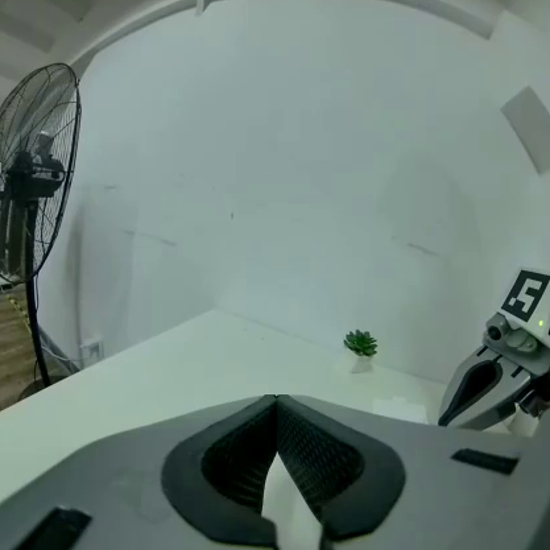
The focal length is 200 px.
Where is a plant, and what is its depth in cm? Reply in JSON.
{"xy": [360, 342], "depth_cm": 38.4}
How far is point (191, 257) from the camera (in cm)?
52.5
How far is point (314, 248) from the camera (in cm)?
45.0
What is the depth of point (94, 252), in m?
0.62
